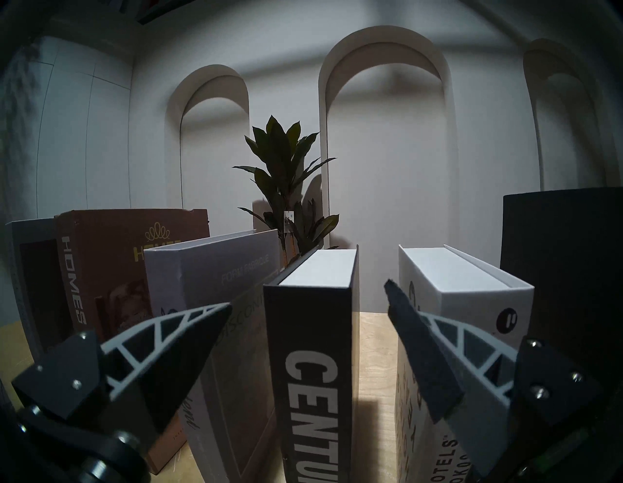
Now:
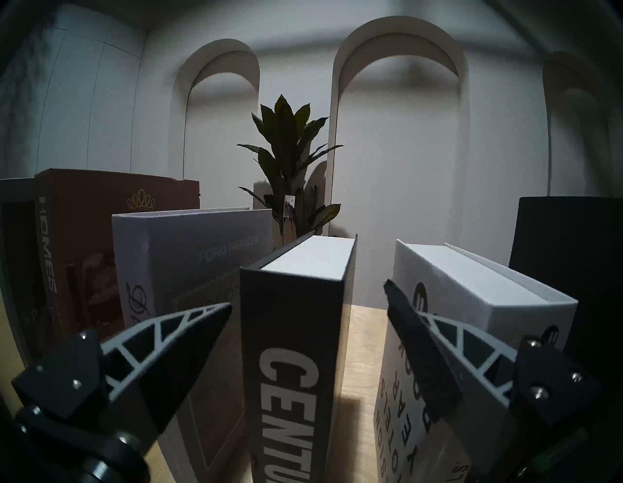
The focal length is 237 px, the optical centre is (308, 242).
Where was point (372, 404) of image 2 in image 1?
[389, 403]
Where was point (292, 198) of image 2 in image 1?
[291, 213]
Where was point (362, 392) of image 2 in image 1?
[379, 394]
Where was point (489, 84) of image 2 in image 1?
[471, 83]
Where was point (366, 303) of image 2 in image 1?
[373, 307]
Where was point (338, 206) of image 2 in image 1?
[336, 216]
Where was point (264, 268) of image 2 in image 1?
[282, 283]
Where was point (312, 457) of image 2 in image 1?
[338, 447]
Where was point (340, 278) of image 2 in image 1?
[347, 285]
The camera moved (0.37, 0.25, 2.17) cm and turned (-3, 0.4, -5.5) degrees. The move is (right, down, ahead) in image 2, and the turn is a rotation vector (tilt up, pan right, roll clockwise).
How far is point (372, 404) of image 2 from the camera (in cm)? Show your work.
Match in image 1: (389, 403)
Lens distortion: too large to triangulate
Depth by eye ≈ 28.6 cm
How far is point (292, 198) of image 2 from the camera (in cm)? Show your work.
Match in image 1: (291, 213)
Lens distortion: small
Corrected for the turn = (291, 213) rotated by (3, -0.4, 5.5) degrees = (293, 199)
Disparity in x = 293 - 292 = 1 px, too small to triangulate
Depth by eye ≈ 136.5 cm
